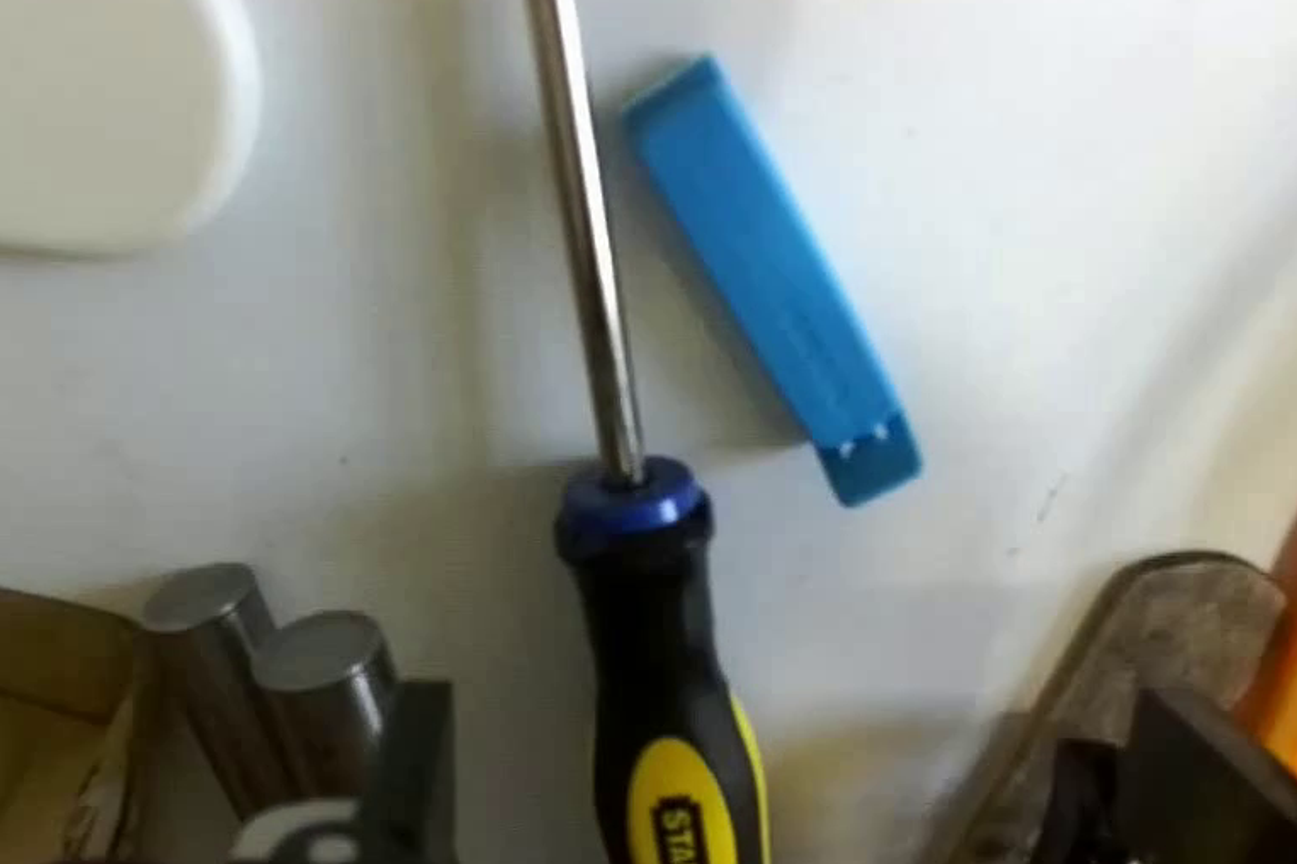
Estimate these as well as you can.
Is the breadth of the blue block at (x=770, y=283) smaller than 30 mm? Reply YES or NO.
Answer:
YES.
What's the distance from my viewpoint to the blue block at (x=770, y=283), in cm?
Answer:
15.9
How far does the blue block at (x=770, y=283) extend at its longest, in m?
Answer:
0.061
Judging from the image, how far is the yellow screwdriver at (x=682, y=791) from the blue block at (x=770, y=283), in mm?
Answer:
74
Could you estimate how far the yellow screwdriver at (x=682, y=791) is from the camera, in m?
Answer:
0.184
